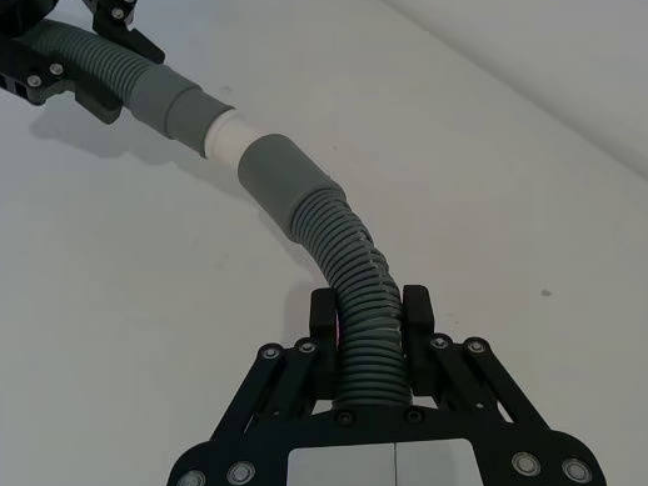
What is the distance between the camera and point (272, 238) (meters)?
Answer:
0.262 m
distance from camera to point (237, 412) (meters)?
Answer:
0.133 m
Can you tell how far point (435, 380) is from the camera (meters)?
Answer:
0.147 m
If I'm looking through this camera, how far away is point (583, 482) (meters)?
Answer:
0.099 m
